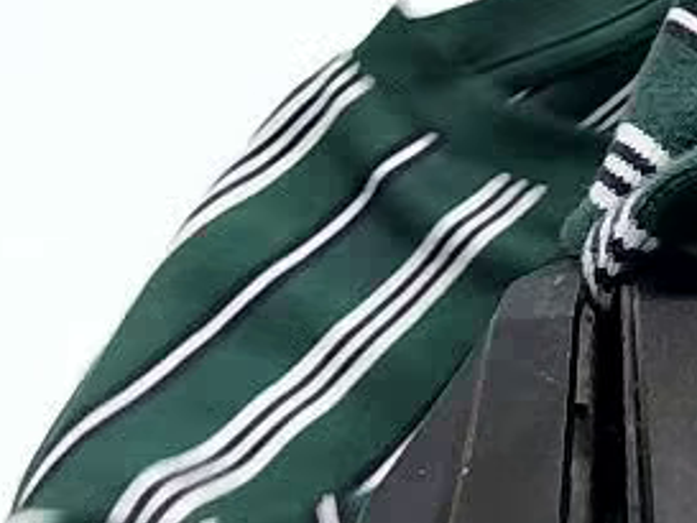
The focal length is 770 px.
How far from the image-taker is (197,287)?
14.7cm

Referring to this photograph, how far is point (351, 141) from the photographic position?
0.513ft

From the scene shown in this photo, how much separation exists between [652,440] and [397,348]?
0.264ft

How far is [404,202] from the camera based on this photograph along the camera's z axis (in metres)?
0.148

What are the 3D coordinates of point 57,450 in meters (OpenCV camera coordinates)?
(-0.046, 0.031, 0.147)

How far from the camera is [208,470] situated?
133mm

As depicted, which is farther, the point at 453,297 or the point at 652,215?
the point at 453,297

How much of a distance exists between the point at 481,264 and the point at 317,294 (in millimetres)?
30

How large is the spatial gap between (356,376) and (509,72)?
0.069m

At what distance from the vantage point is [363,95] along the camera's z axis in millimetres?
163

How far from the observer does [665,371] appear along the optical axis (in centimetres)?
6.2

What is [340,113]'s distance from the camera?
0.529 ft

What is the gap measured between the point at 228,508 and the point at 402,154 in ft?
0.225

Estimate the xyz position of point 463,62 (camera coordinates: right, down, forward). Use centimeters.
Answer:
(2.4, -4.2, 16.2)

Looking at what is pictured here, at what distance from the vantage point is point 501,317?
2.81 inches

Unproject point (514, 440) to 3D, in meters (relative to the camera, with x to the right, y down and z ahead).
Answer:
(0.013, 0.015, 0.062)

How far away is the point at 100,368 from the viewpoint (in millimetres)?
147

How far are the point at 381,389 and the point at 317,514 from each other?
2.2cm

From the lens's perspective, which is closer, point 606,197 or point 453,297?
point 606,197

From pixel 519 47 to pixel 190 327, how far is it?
0.277ft
